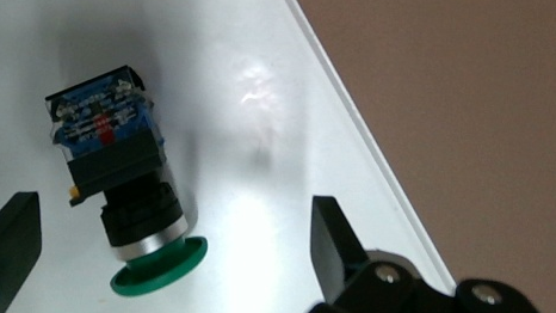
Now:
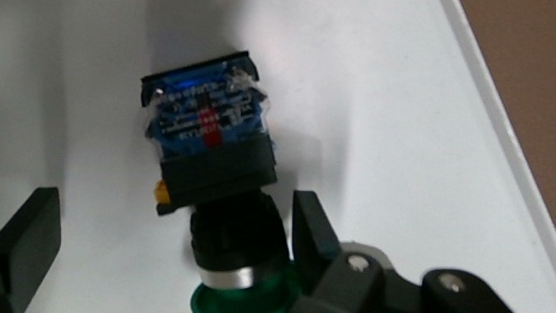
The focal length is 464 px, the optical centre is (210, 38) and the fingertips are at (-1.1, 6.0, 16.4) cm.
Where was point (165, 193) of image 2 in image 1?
[75, 187]
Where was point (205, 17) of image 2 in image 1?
[106, 42]
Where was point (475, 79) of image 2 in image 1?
[328, 74]
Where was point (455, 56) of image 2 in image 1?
[308, 57]
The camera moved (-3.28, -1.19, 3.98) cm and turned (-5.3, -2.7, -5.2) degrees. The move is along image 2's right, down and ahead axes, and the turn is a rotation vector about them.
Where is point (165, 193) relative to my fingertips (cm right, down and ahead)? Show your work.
Match in image 1: (75, 187)
Lens distortion: small
With the camera's turn undone = (75, 187) rotated by (5.3, 2.7, 5.2) degrees = (91, 128)
Disparity in x = 91 - 165 = -74 px
Pixels from centre = 91 - 210 = -119 px
Depth = (focal length · move right - pixels from centre · move ahead) / disparity = (464 · (-3.28) - (-119) · 3.98) / (-74) = (-1521.92 - (-473.62)) / (-74) = -1048.3 / (-74) = 14.2 cm
Right of the camera = (x - centre x) · depth / focal length = (165 - 210) · 14.2 / 464 = -1.4 cm
Down from the camera = (y - centre y) · depth / focal length = (193 - 38) · 14.2 / 464 = 4.7 cm
Offset = (right, down, depth) - fingertips = (-1.4, 4.7, 14.2) - (-1.1, 6.0, 16.4) = (-0.3, -1.3, -2.2) cm
Between the fingers? maybe
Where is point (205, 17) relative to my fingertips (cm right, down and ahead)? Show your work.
Match in image 1: (106, 42)
Lens distortion: small
With the camera's turn undone = (106, 42) rotated by (5.3, 2.7, 5.2) degrees = (130, -9)
Disparity in x = 130 - 205 = -75 px
Pixels from centre = 130 - 210 = -80 px
Depth = (focal length · move right - pixels from centre · move ahead) / disparity = (464 · (-3.28) - (-80) · 3.98) / (-75) = (-1521.92 - (-318.4)) / (-75) = -1203.52 / (-75) = 16.0 cm
Right of the camera = (x - centre x) · depth / focal length = (205 - 210) · 16.0 / 464 = -0.2 cm
Down from the camera = (y - centre y) · depth / focal length = (17 - 38) · 16.0 / 464 = -0.7 cm
Offset = (right, down, depth) - fingertips = (-0.2, -0.7, 16.0) - (-1.1, 6.0, 16.4) = (0.9, -6.7, -0.4) cm
Between the fingers? no
